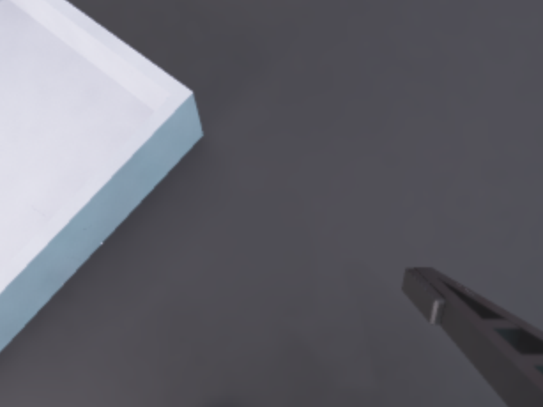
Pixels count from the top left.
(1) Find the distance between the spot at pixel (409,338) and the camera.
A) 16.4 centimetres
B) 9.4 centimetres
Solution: A) 16.4 centimetres
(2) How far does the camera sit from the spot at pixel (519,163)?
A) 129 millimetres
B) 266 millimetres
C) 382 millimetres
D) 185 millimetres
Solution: D) 185 millimetres
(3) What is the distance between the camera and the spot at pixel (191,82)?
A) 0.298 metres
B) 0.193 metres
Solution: B) 0.193 metres
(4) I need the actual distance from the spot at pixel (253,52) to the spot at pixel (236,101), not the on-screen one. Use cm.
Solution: 2.5 centimetres
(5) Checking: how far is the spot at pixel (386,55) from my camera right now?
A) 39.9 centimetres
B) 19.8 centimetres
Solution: B) 19.8 centimetres
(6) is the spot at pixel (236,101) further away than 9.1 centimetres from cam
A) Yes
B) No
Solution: A) Yes
